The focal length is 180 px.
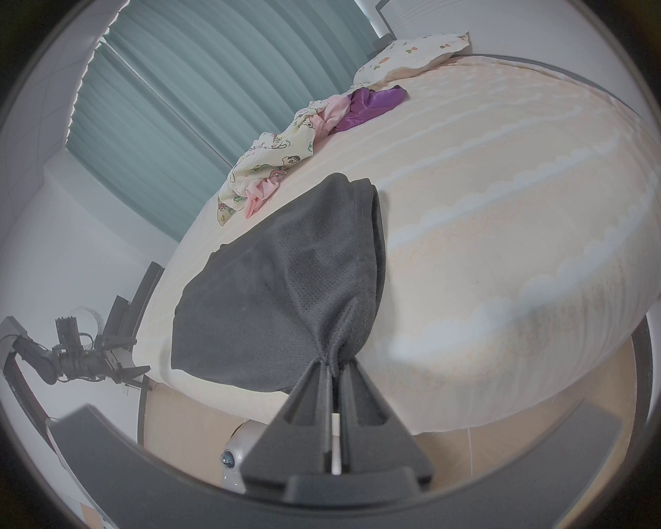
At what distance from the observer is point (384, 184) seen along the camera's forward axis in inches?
6.67

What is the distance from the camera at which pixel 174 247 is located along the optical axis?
2084 millimetres

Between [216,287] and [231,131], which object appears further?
[231,131]

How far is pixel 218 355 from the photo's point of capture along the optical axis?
0.474 ft

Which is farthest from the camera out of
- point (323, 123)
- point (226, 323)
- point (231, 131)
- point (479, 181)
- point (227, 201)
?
point (231, 131)

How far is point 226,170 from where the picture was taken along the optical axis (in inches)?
60.08

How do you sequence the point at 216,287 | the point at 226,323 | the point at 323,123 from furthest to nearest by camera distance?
the point at 323,123 > the point at 216,287 > the point at 226,323

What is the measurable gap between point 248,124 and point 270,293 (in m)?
1.777

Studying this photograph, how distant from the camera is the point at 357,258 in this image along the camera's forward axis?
0.362 feet

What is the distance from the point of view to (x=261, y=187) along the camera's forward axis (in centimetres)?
33.3

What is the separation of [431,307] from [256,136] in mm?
1829

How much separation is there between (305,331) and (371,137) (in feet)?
0.979

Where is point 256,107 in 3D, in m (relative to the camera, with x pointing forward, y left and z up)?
(1.111, 0.611, 1.306)

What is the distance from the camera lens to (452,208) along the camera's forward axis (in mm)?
113

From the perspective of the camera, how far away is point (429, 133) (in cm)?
17.7

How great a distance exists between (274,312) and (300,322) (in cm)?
2.7

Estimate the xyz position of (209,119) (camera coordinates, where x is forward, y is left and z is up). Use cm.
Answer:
(110.1, 106.0, 128.0)

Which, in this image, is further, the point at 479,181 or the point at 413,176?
the point at 413,176

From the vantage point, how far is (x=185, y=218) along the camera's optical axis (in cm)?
189.9

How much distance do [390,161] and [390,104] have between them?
231 mm

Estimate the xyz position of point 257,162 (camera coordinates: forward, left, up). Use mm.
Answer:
(307, 143, 201)

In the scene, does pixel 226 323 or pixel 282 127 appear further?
pixel 282 127

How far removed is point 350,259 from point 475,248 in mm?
80
